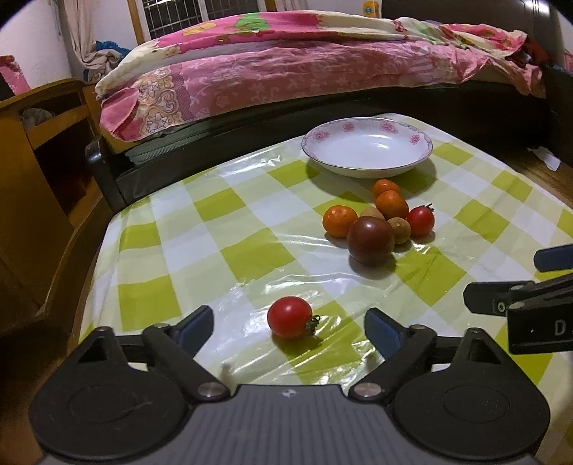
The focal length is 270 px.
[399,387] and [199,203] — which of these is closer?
[399,387]

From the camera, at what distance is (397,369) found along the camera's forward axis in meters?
0.067

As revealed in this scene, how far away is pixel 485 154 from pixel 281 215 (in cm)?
33.9

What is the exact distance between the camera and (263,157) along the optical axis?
15.11 inches

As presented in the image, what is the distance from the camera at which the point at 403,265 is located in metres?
0.213

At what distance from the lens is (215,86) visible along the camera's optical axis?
0.340 meters

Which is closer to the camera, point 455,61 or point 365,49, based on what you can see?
point 365,49

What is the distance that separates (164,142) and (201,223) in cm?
18.3

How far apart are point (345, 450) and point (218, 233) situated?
25.9 cm

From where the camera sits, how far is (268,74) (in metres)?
0.356

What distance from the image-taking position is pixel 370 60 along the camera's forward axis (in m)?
0.399

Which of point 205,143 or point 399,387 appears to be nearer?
point 399,387

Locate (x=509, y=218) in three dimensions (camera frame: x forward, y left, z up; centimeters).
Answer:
(22.4, -25.2, 3.3)

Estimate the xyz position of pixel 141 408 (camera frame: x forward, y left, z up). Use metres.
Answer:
(0.046, 0.034, -0.037)

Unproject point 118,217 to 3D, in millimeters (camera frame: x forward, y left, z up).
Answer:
(338, 255, 45)

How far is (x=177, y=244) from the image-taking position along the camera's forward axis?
0.897ft

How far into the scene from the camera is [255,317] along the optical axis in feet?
0.644

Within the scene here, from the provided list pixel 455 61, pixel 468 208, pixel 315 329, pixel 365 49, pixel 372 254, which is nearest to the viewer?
pixel 315 329

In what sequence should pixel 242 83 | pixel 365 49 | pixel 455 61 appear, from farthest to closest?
pixel 455 61, pixel 365 49, pixel 242 83

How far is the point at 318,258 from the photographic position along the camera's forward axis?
233 millimetres

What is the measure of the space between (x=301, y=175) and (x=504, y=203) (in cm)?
27.1

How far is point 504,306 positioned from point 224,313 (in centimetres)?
19.3

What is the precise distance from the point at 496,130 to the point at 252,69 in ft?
2.840
